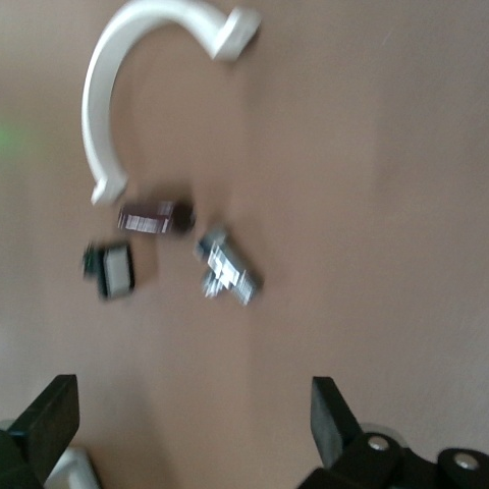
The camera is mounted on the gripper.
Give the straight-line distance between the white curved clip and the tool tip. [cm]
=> 21.5
